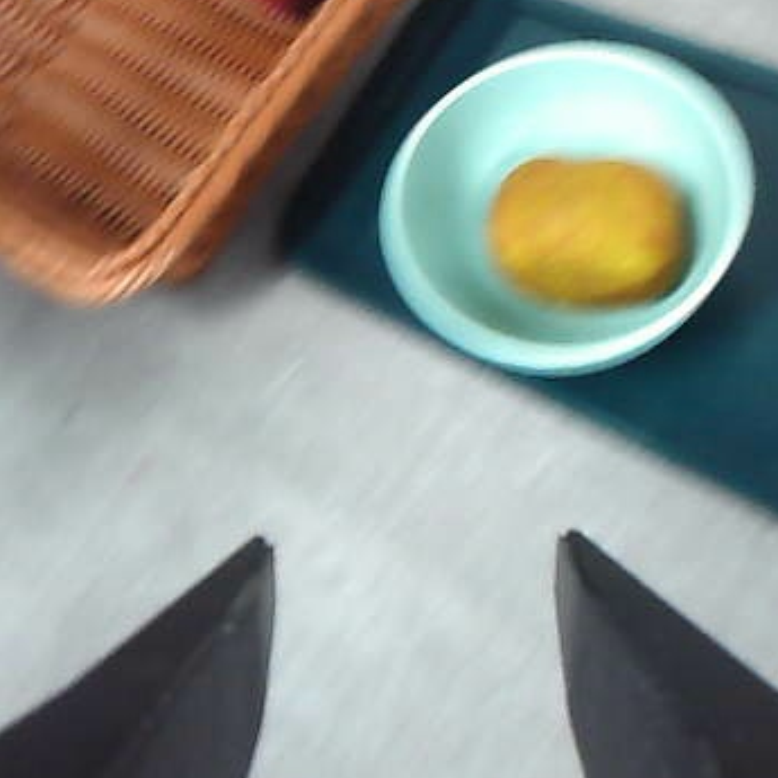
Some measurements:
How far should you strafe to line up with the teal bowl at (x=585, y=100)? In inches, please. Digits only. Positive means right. 2.5
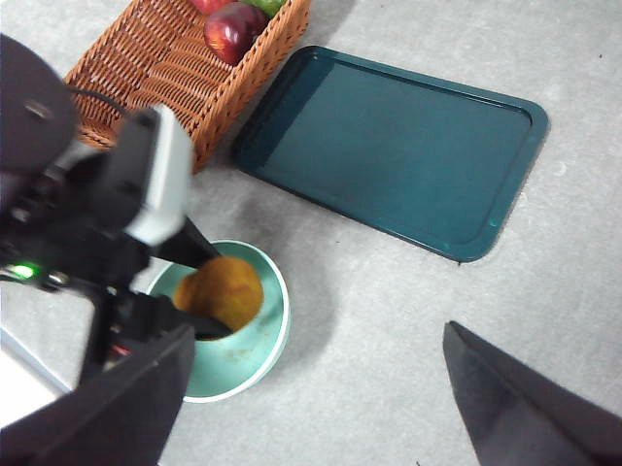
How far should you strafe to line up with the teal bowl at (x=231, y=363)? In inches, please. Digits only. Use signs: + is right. -2.7
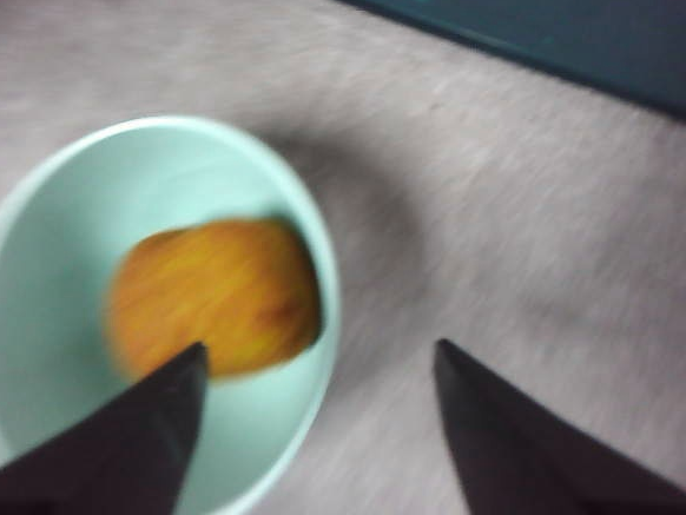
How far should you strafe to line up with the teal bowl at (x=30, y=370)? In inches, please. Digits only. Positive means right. -3.7
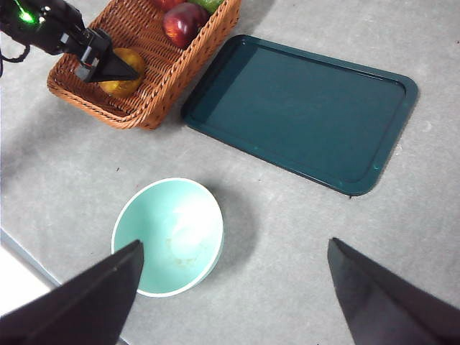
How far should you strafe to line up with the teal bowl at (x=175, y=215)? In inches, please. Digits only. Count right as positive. -2.9
